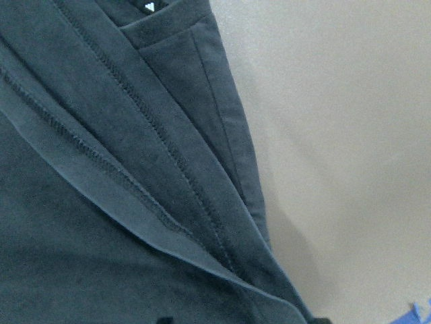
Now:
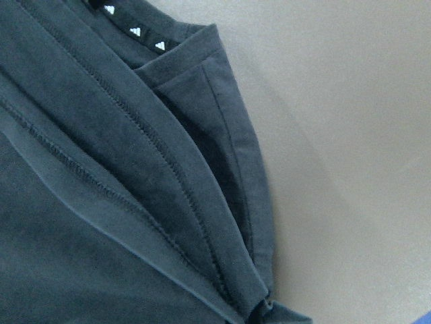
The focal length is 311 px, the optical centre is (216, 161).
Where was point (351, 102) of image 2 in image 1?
[338, 91]
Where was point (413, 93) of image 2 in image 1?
[402, 87]
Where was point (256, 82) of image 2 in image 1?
[245, 60]
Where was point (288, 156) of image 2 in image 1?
[270, 139]
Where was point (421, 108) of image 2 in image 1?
[408, 103]
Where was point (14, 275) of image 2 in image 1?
out of view
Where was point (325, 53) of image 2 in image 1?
[317, 39]
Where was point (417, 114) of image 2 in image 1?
[404, 109]
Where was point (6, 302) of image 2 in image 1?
out of view
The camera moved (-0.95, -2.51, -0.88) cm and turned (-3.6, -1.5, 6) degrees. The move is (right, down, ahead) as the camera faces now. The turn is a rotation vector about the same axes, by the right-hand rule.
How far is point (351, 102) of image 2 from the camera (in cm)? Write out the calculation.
Match in image 1: (338, 91)
Lens distortion: small
Without the rotation = (338, 91) rotated by (3.6, 1.5, -6) degrees = (340, 56)
Parallax in y = 56 - 102 = -46 px
Pixels from centre = 56 - 161 = -105 px
Depth = (focal length * move down - pixels from centre * move ahead) / parallax = (311 * (-2.51) - (-105) * (-0.88)) / (-46) = (-780.61 - 92.4) / (-46) = -873.01 / (-46) = 19.0 cm
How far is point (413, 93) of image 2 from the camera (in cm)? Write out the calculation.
Match in image 1: (402, 87)
Lens distortion: small
Without the rotation = (402, 87) rotated by (3.6, 1.5, -6) degrees = (407, 44)
Parallax in y = 44 - 93 = -49 px
Pixels from centre = 44 - 161 = -117 px
Depth = (focal length * move down - pixels from centre * move ahead) / parallax = (311 * (-2.51) - (-117) * (-0.88)) / (-49) = (-780.61 - 102.96) / (-49) = -883.57 / (-49) = 18.0 cm
